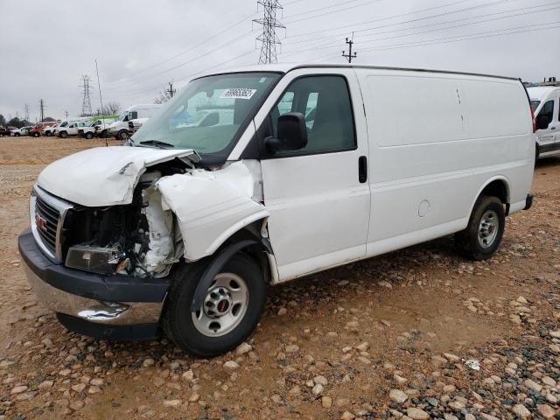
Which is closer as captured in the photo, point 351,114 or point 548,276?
point 351,114

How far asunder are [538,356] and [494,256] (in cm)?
248

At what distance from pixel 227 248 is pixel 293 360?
949 millimetres

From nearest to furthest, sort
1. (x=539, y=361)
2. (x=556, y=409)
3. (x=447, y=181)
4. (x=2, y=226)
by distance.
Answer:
(x=556, y=409)
(x=539, y=361)
(x=447, y=181)
(x=2, y=226)

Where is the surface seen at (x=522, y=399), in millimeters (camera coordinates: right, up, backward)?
(1516, -1183, -2900)

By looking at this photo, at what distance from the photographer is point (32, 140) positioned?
4134 centimetres

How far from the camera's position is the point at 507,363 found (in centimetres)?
329

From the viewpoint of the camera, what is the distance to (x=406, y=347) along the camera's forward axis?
3486 mm

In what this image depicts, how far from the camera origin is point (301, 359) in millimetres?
3316

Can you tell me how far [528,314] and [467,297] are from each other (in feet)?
1.78

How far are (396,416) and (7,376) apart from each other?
2525 millimetres

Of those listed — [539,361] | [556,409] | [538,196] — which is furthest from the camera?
[538,196]

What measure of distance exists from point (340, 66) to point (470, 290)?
101 inches

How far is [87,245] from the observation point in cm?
295

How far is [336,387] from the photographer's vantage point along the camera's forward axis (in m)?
3.00

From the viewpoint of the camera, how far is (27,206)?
27.1ft

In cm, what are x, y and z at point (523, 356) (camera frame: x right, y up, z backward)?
(178, -107, -339)

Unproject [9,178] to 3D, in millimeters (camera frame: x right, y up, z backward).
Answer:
(-7162, 821, -12281)

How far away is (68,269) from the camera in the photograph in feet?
9.69

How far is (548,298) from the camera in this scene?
4.43 meters

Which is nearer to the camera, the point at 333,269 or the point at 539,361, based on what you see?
the point at 539,361

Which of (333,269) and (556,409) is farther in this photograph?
(333,269)

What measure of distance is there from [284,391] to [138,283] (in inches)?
45.2
